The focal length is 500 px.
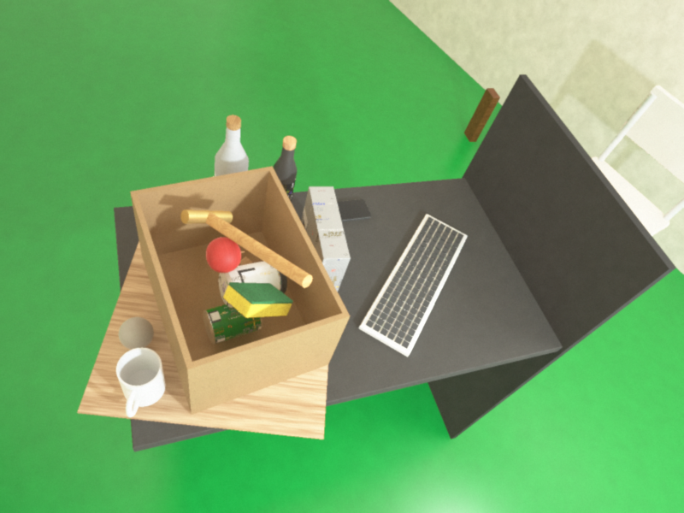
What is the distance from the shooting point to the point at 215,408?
3.295ft

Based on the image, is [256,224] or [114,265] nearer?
[256,224]

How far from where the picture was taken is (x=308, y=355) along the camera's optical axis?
1006mm

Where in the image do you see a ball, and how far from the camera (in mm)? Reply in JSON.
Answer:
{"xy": [136, 333], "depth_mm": 995}

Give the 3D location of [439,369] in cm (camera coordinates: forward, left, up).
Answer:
(116.3, -22.4, -26.1)

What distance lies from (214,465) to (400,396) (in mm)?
716

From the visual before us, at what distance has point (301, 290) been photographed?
1.115 meters

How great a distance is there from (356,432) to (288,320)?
0.841m

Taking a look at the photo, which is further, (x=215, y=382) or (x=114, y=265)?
(x=114, y=265)

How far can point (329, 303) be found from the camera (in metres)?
0.983

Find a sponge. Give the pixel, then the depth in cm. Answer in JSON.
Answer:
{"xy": [257, 299], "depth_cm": 92.7}

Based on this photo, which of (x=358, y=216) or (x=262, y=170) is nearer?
(x=262, y=170)

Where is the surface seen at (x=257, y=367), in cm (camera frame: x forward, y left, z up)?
(93.9, 15.7, -20.6)

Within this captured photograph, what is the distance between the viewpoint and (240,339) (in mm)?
1098

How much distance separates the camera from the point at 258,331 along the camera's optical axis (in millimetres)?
1119

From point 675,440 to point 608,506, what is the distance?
0.479m

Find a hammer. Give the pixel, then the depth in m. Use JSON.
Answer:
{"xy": [246, 242], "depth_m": 0.954}

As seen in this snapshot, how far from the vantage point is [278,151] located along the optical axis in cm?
257.2

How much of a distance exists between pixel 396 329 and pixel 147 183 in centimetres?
156.9

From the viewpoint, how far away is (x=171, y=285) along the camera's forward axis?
3.738ft

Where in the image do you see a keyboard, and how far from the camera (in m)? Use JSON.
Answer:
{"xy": [414, 285], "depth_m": 1.272}
